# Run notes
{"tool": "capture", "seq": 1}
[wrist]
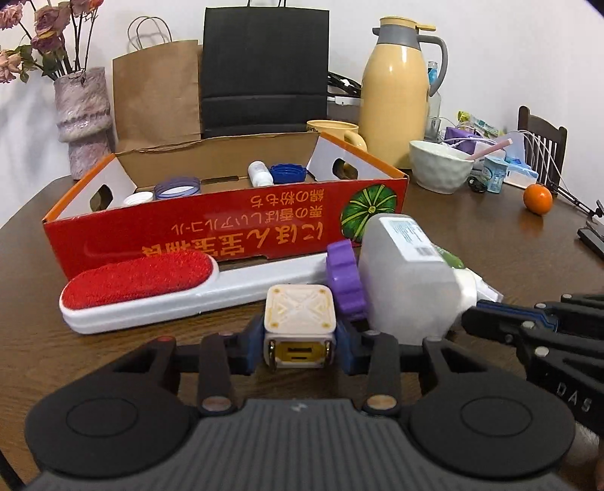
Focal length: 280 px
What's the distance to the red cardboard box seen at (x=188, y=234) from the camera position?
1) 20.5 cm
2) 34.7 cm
1) 20.5 cm
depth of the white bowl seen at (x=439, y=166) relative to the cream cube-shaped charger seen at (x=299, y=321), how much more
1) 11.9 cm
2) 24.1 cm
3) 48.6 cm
2) 24.1 cm
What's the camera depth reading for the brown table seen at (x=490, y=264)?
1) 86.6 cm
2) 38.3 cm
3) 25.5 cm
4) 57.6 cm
3) 25.5 cm
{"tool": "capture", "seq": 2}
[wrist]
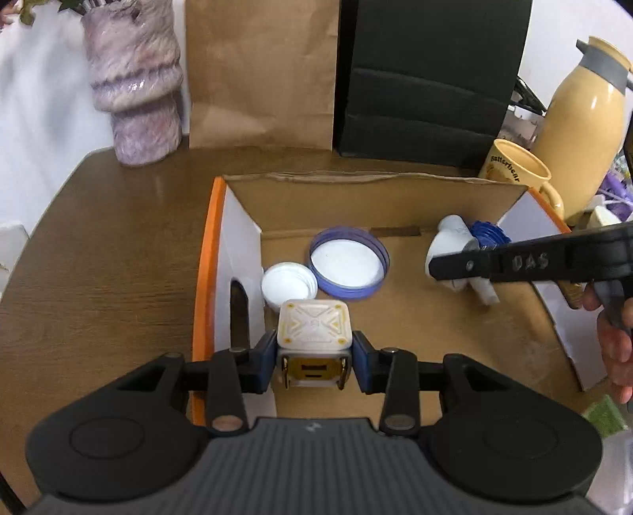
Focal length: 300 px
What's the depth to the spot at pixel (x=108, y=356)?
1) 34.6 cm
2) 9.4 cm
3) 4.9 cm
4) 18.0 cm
4) 18.0 cm
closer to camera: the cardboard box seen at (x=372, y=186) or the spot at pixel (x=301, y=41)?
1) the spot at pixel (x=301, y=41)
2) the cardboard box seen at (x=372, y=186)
2) the cardboard box seen at (x=372, y=186)
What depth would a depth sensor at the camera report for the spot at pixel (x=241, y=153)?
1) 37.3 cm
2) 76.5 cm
1) 37.3 cm
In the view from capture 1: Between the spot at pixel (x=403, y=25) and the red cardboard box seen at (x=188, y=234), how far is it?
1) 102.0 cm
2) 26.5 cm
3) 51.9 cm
3) 51.9 cm
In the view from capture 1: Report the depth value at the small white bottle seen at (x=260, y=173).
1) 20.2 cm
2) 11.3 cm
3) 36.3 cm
3) 36.3 cm
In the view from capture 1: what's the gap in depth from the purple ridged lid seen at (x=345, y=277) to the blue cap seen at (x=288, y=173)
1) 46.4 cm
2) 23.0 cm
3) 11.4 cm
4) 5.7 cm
2) 23.0 cm
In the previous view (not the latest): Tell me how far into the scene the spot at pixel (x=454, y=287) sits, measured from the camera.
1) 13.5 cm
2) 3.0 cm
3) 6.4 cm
1) 13.5 cm
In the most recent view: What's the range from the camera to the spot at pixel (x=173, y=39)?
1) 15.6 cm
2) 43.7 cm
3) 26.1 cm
3) 26.1 cm
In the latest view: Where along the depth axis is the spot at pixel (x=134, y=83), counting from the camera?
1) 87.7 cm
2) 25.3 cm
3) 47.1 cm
2) 25.3 cm
